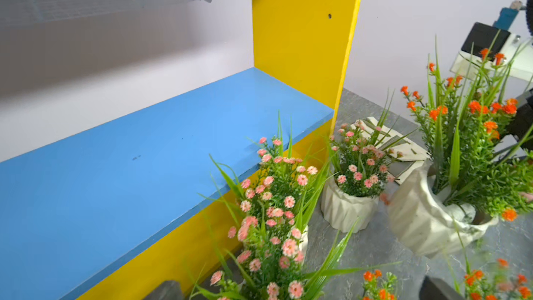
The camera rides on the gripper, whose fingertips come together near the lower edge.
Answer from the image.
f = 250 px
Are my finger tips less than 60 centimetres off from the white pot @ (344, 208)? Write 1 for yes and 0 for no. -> 1
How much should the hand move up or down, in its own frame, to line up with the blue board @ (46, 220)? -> 7.2 centimetres down
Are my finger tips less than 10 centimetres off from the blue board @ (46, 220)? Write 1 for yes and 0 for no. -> 0
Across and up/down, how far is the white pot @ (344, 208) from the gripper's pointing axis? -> 7.3 centimetres right, then 15.5 centimetres down
